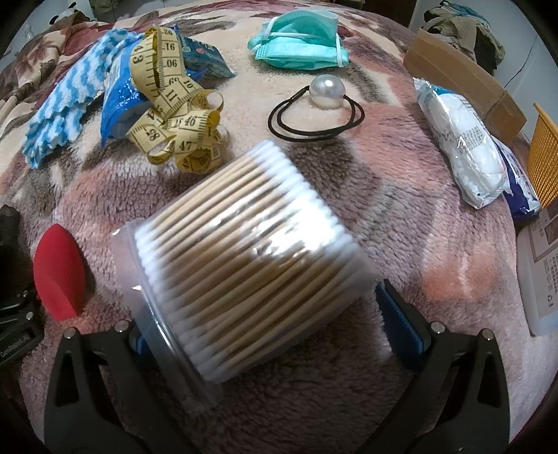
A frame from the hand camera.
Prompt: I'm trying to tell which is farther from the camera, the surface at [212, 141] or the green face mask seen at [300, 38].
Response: green face mask seen at [300, 38]

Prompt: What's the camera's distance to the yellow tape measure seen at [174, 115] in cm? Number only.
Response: 7.0

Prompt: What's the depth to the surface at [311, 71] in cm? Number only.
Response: 14.0

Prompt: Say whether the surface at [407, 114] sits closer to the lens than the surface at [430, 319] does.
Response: Nope

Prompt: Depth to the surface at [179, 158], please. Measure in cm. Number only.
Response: 7.6

